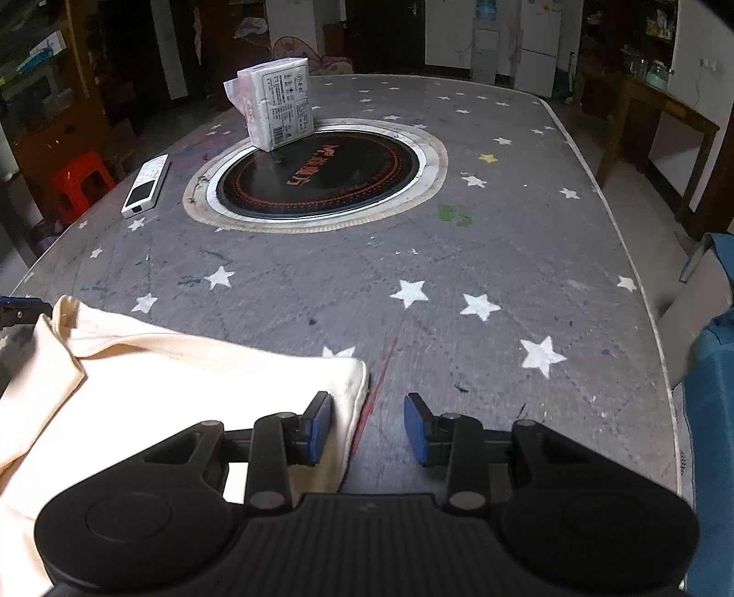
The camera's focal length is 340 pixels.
### If I'm looking through this camera, how far away is the surface at <147, 329>?
1. 0.208 metres
2. 0.432 metres
1. 0.208 metres

### If I'm looking through this camera, how far away is the surface at <99, 363>?
1. 0.099 metres
2. 0.192 metres
2. 0.192 metres

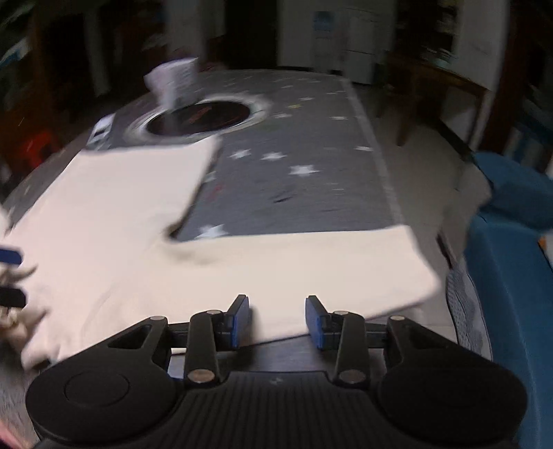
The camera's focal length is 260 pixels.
### If I'm looking through this camera, how far away is the surface at <285, 83>?
1. 4.059 metres
2. 1.261 metres
3. 2.263 metres
4. 0.703 metres
4. 0.703 metres

### If I'm looking through this camera, how far away is the surface at <466, 333>?
1. 0.732 metres
2. 1.433 metres
1. 0.732 metres

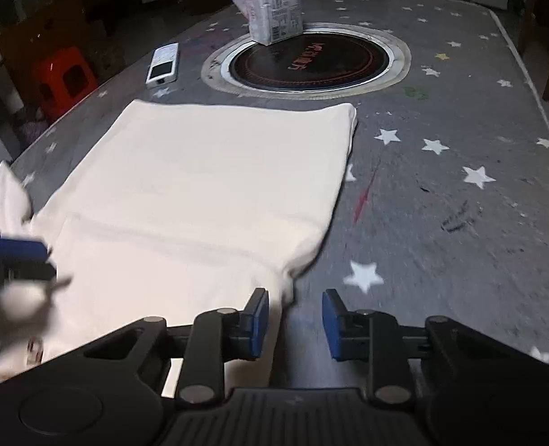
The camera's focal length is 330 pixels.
### If I'm looking through this camera, how far away is the surface at <319, 360>?
1. 0.182 metres
2. 0.103 metres
1. 0.182 metres

### If I'm looking through this camera, how far away is the surface at <94, 214>?
1. 0.278 metres
2. 0.136 metres
3. 0.067 metres
1. 0.278 metres

